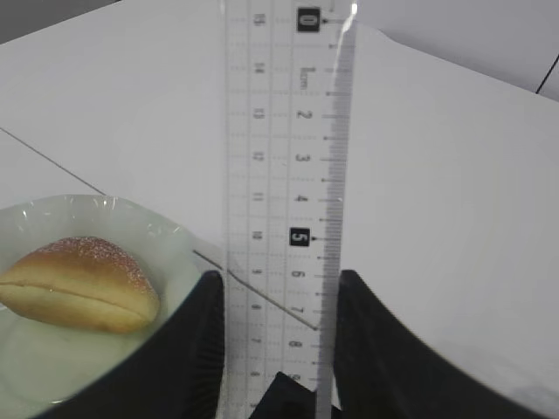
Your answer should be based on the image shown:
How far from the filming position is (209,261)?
403 mm

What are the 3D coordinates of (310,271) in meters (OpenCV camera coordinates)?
(0.007, 0.020, 0.108)

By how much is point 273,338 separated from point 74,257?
0.250m

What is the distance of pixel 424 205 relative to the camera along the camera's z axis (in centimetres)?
48.7

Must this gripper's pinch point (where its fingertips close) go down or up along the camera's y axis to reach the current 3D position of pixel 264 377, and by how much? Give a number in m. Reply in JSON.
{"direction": "down", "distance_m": 0.025}

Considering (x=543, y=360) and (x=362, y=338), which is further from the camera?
(x=543, y=360)

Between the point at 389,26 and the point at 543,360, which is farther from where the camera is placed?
the point at 389,26

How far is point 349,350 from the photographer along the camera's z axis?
3.75 inches

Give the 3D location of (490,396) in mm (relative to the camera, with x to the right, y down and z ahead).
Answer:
(31, 30, 64)

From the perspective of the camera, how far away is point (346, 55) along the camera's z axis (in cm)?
9.9

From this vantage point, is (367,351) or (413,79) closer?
(367,351)

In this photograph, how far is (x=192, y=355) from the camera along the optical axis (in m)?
0.077

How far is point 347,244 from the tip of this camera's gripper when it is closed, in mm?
322

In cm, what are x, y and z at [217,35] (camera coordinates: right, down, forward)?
(-10.8, -26.8, 73.2)

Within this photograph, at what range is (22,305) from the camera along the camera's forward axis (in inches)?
12.06

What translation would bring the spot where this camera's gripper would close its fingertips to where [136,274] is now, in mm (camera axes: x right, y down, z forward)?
(-108, 36, 204)

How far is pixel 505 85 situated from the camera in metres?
0.706

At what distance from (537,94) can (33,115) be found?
73.5 centimetres

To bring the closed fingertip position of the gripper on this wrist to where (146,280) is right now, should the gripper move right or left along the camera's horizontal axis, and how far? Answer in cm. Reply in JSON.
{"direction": "left", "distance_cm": 10.3}

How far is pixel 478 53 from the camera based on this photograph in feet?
2.424

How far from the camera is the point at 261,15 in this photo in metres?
0.098

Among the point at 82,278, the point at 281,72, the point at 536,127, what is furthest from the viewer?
the point at 536,127

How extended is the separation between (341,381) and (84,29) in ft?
2.460

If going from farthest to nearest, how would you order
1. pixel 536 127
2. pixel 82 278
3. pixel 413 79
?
1. pixel 413 79
2. pixel 536 127
3. pixel 82 278

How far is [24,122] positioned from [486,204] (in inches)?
21.85

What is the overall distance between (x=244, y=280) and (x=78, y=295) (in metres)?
0.240

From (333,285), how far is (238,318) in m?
0.027
